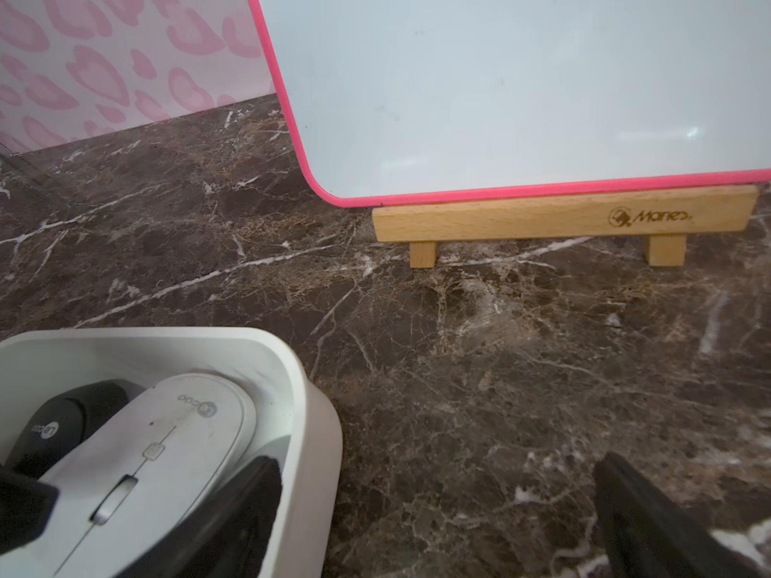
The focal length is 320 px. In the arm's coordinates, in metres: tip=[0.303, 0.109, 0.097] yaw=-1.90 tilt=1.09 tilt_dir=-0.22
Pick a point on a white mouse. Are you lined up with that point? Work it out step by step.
White mouse: pixel (144, 470)
Spot straight below the gripper: (470, 501)
Offset right in the image ≈ -0.145 m
Offset up in the image ≈ 0.009 m
Image right, in the arm's axes = (cos(yaw), sin(yaw)) = (cos(-1.90), sin(-1.90)) = (-0.323, -0.946)
Image up, in the arm's axes = (-sin(yaw), cos(yaw)) = (0.946, -0.323)
Move = offset right · image right + offset up · image up = -0.145 · (-0.323, -0.946) + 0.009 · (0.946, -0.323) = (0.055, 0.134) m
Goal = tip + move = (0.303, 0.109) + (0.055, 0.134) = (0.358, 0.243) m
Length of the move = √(0.055² + 0.134²) = 0.145 m
Lined up (within 0.02 m)? 0.145 ≥ 0.02, so no
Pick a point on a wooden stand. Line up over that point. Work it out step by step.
Wooden stand: pixel (668, 213)
Spot straight below the gripper: (470, 501)
Offset right in the image ≈ 0.112 m
Offset up in the image ≈ 0.108 m
Image right, in the arm's axes = (cos(yaw), sin(yaw)) = (cos(-1.90), sin(-1.90)) = (-0.323, -0.946)
Image up, in the arm's axes = (-sin(yaw), cos(yaw)) = (0.946, -0.323)
Move = offset right · image right + offset up · image up = 0.112 · (-0.323, -0.946) + 0.108 · (0.946, -0.323) = (0.066, -0.141) m
Goal = tip + move = (0.303, 0.109) + (0.066, -0.141) = (0.369, -0.032) m
Length of the move = √(0.066² + (-0.141)²) = 0.156 m
Lined up before moving (within 0.02 m)? 0.156 ≥ 0.02, so no
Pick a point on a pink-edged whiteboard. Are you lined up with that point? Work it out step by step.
Pink-edged whiteboard: pixel (449, 99)
Spot straight below the gripper: (470, 501)
Offset right in the image ≈ 0.012 m (measured in the arm's xy plane; from this camera angle, the point appears left of the landing spot)
Offset up in the image ≈ 0.163 m
Image right, in the arm's axes = (cos(yaw), sin(yaw)) = (cos(-1.90), sin(-1.90)) = (-0.323, -0.946)
Image up, in the arm's axes = (-sin(yaw), cos(yaw)) = (0.946, -0.323)
Move = offset right · image right + offset up · image up = 0.012 · (-0.323, -0.946) + 0.163 · (0.946, -0.323) = (0.150, -0.064) m
Goal = tip + move = (0.303, 0.109) + (0.150, -0.064) = (0.453, 0.045) m
Length of the move = √(0.150² + (-0.064)²) = 0.163 m
Lined up (within 0.02 m)? 0.163 ≥ 0.02, so no
